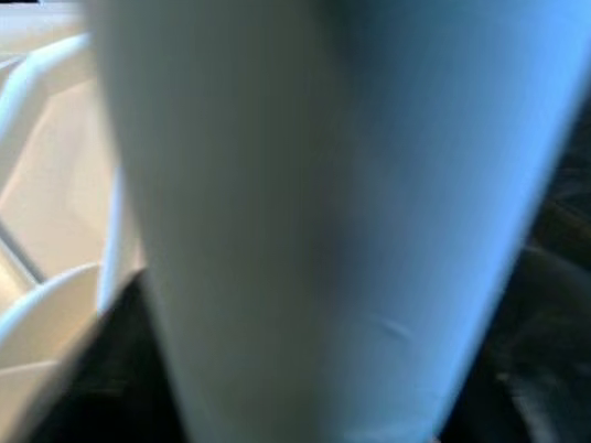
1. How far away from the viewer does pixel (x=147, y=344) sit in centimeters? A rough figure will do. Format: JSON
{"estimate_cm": 6}
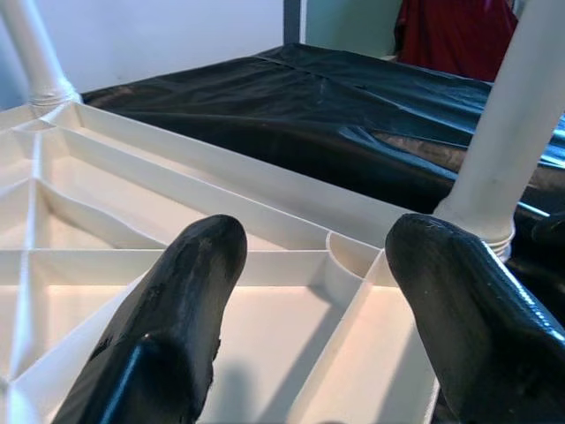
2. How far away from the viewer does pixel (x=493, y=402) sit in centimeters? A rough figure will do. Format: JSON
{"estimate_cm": 6}
